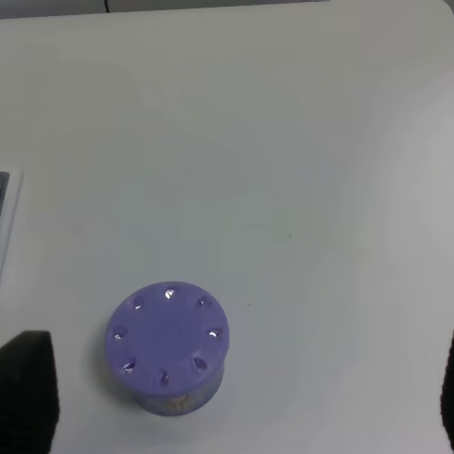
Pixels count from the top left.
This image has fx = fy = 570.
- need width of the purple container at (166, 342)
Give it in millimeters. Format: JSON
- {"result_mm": 74}
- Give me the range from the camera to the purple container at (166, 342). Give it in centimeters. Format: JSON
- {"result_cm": 35.0}
